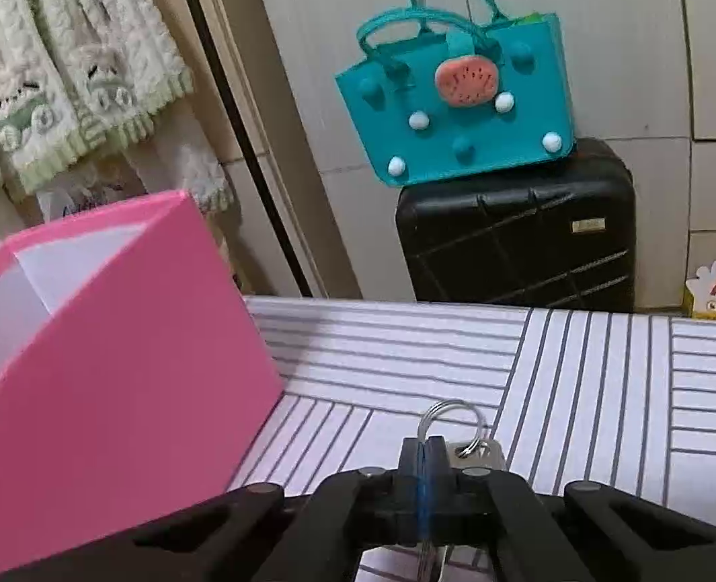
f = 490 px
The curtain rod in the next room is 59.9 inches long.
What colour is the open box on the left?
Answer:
The open box is pink.
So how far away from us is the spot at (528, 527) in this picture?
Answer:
around 7.0 centimeters
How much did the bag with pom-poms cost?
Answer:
The photo can't show what the bag cost.
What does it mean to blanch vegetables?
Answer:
Boil briefly, then cool in ice water
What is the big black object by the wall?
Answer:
A suitcase
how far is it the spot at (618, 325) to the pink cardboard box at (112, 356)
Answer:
around 21.5 centimeters
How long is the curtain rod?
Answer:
The curtain rod is 59.9 inches long.
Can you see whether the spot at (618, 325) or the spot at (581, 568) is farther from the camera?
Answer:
the spot at (618, 325)
